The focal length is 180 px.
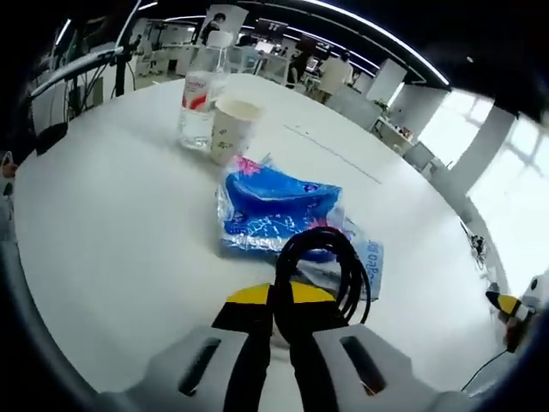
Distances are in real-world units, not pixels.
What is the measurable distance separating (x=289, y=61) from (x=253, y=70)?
0.862m

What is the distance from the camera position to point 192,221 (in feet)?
0.574

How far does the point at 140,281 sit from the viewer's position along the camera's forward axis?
113 millimetres

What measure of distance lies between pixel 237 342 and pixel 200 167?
225mm

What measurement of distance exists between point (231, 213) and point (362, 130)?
941mm

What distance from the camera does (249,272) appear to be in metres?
0.164

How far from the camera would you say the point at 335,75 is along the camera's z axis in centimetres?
199.7

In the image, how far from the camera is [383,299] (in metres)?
0.193

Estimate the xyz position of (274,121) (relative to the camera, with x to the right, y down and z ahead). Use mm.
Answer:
(-16, -214, 432)

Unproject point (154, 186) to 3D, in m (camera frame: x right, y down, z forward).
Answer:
(-0.152, -0.022, 0.181)

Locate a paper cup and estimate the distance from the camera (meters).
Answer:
[231,129], 0.199 meters

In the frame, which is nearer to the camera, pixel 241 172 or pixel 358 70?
pixel 241 172

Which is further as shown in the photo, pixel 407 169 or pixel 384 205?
pixel 407 169

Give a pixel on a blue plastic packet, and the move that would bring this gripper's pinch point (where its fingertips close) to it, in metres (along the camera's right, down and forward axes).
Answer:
[276,211], offset (-0.001, -0.043, 0.061)

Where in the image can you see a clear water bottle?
(197, 103)

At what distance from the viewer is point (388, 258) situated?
0.251m

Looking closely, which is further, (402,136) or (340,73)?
(402,136)

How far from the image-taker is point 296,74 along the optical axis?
2.111m

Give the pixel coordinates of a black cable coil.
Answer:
[319, 270]

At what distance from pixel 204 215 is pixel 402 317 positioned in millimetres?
303

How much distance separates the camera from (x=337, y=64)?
6.197ft
